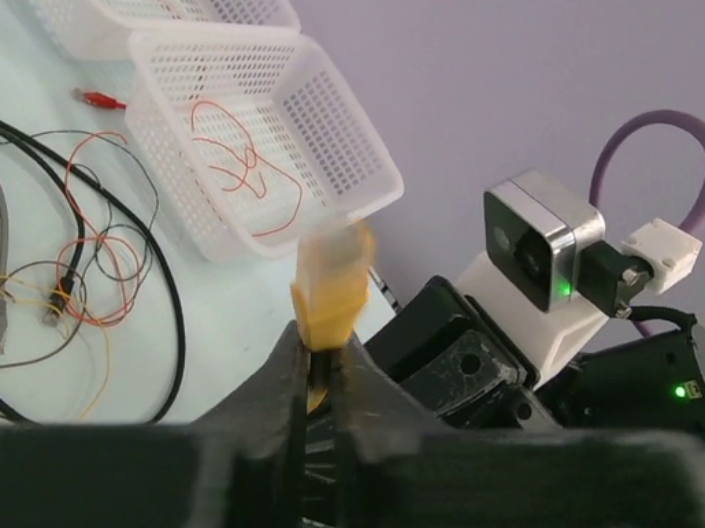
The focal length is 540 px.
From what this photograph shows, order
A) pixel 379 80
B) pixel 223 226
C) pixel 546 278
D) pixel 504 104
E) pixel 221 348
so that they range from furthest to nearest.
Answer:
pixel 379 80 > pixel 504 104 > pixel 221 348 > pixel 223 226 > pixel 546 278

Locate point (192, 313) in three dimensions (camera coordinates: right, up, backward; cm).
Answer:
(-16.5, -5.1, -54.2)

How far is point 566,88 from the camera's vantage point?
0.66 m

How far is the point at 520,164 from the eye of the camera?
71.5 centimetres

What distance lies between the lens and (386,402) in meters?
0.09

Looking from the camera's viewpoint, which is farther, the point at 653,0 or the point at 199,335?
the point at 653,0

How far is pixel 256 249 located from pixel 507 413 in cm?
33.7

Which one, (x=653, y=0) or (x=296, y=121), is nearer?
(x=653, y=0)

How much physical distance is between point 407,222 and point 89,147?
1.501 feet

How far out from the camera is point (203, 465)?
0.03m

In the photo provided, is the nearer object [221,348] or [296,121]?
[221,348]

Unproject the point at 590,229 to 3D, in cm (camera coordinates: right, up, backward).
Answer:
(8.1, 1.2, -18.6)

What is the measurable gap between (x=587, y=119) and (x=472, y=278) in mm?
518

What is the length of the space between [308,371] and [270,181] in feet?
2.07

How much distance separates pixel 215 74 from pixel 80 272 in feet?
1.03

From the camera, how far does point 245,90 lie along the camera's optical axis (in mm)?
734

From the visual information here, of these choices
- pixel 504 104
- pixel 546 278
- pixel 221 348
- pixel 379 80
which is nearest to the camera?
pixel 546 278

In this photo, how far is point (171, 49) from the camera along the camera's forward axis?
1.807 feet

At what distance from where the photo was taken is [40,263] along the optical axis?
0.45 meters

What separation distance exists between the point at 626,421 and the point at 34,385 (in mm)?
409

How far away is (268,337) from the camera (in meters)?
0.61

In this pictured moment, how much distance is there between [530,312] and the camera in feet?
0.70

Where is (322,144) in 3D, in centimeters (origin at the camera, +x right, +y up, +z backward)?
(-4.5, 17.5, -78.3)
